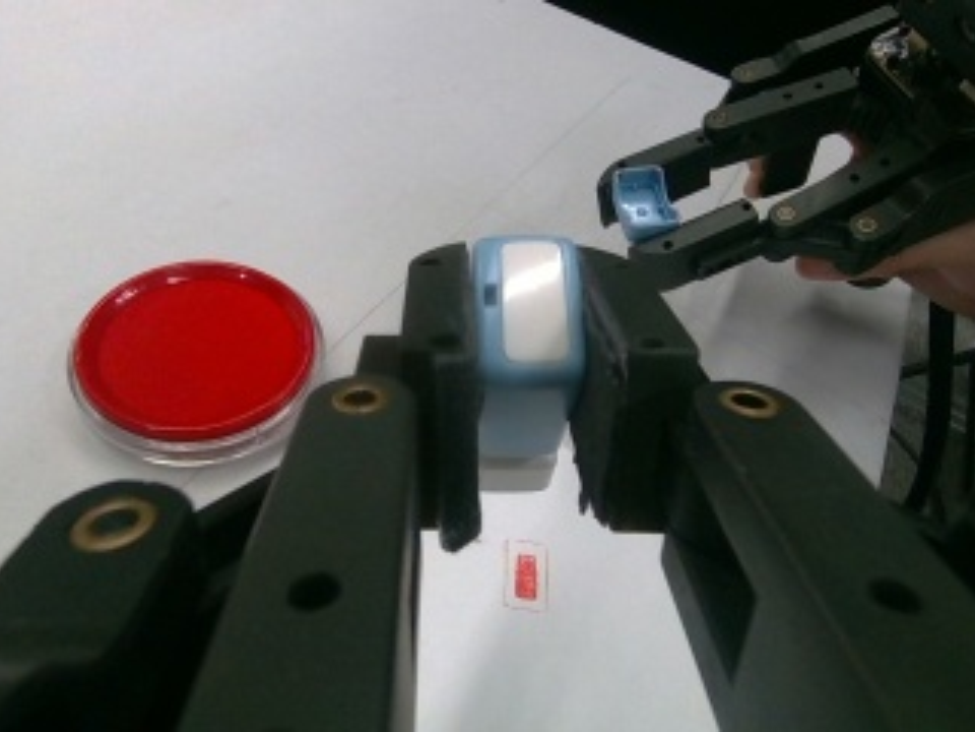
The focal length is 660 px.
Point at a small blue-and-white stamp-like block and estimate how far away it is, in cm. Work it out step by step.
Position in the image: (522, 266)
Endpoints: (526, 236), (534, 455)
Apparent span = sqrt((534 - 526)**2 + (455 - 236)**2) = 219 px
Real span ~ 3.4 cm
Distance = focal length * real span / apparent span = 660 * 3.4 / 219 = 10.2 cm
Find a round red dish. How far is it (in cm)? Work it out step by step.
Position in the image: (196, 343)
Endpoints: (71, 355), (318, 355)
Apparent span = 318 - 71 = 247 px
Real span ~ 7.5 cm
Distance = focal length * real span / apparent span = 660 * 7.5 / 247 = 20.0 cm
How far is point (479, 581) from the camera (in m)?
0.200
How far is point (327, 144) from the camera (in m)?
0.325
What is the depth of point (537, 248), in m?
0.099
